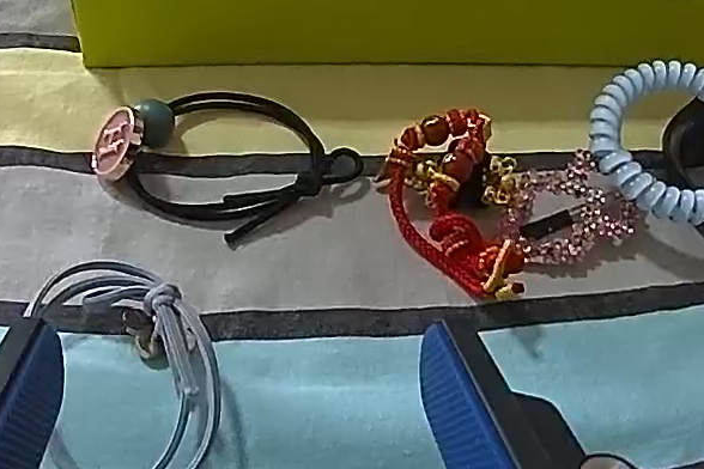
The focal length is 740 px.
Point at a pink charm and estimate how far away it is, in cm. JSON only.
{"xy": [119, 140], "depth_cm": 19.6}
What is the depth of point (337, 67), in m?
0.233
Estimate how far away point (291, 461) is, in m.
0.142
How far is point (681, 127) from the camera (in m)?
0.196
